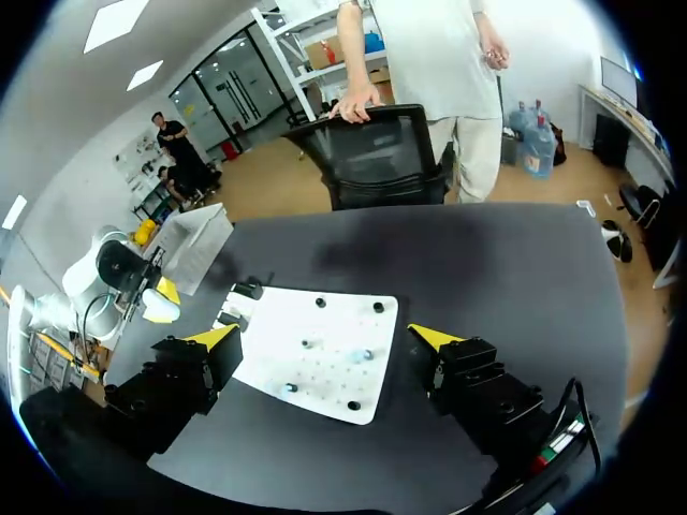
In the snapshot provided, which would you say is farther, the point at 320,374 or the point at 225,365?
the point at 320,374

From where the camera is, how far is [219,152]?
4.410 meters

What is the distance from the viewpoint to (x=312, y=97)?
2037mm

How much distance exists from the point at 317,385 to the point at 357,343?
7.1 centimetres

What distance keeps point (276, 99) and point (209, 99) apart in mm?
1523

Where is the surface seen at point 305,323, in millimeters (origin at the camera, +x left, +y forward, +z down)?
(35, 296, 99)

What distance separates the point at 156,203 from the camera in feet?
10.340

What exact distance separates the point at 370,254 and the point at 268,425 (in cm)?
28.5

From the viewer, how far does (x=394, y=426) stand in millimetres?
176

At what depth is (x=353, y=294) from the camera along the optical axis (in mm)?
307

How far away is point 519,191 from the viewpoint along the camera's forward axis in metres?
1.133

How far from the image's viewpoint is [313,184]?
2.165m

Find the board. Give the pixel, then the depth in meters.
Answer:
(334, 323), 0.280 meters

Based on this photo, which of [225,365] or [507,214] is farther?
[507,214]

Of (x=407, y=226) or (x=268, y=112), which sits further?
(x=268, y=112)

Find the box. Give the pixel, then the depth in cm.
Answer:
(199, 245), 46.2 cm

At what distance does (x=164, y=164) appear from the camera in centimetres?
355.5

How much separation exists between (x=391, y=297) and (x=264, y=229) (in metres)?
0.340

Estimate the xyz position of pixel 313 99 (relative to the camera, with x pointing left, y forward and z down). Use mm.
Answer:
(183, 2034, -1612)
